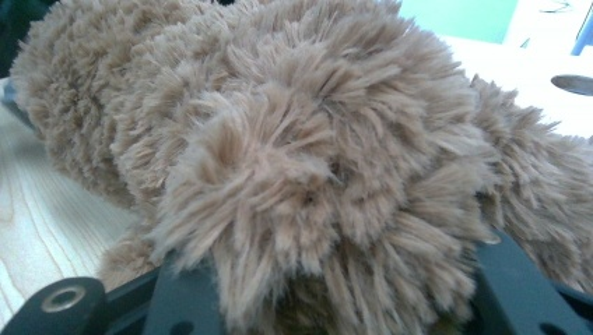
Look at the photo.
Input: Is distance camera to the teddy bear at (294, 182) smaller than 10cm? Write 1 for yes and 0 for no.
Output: 1
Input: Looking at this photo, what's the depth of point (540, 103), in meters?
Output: approx. 0.280m
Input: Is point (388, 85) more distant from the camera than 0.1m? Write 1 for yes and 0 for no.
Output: 0
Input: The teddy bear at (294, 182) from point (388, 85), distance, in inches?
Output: approx. 1.2in
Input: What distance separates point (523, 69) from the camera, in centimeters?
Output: approx. 34.1cm
